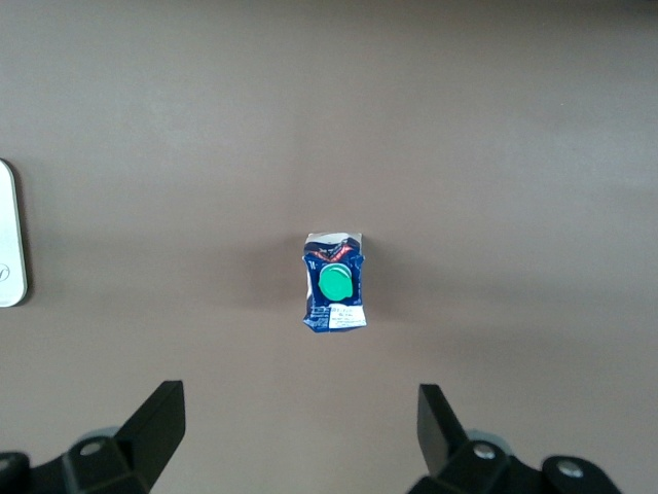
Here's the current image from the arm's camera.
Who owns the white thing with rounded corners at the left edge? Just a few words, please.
Can't tell from the photo.
The spot at pixel (x=615, y=313) vs the spot at pixel (x=142, y=429): how much deeper into the scene is the first?
0.456 m
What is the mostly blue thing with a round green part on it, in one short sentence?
It is a drink carton with a screw cap.
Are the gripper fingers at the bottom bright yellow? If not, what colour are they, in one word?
Black
